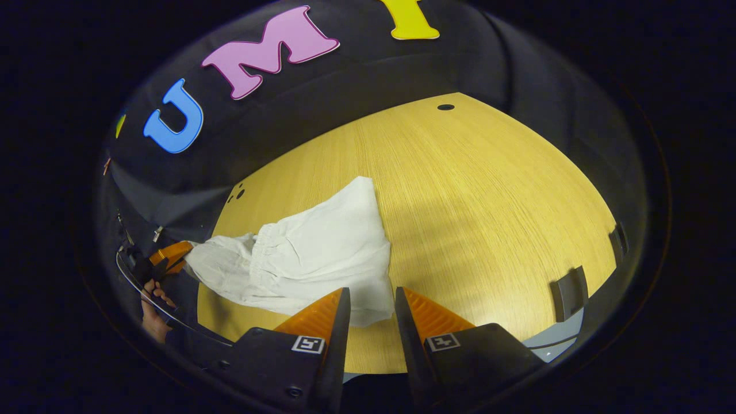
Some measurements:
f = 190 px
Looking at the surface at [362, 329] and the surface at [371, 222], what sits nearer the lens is the surface at [362, 329].
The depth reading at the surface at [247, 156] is 623mm.
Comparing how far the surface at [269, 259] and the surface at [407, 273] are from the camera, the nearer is the surface at [407, 273].
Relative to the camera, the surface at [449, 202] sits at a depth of 279mm.
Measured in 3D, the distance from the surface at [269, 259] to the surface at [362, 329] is 226mm.
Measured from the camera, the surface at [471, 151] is 327mm away.
